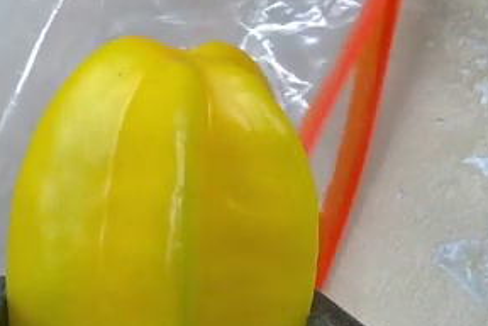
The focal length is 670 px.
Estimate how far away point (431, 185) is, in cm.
25.9
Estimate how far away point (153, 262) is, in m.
0.104
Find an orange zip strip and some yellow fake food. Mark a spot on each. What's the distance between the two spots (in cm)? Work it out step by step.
Orange zip strip: pixel (366, 55), depth ≈ 27.1 cm
Yellow fake food: pixel (163, 247), depth ≈ 10.3 cm
Gap in the image plane ≈ 11.1 cm
Depth gap = 27.1 − 10.3 = 16.8 cm
Straight-line distance = √(gap in the image plane² + depth gap²) = √(11.1² + 16.8²) = 20.1 cm
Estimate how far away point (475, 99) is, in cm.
25.6
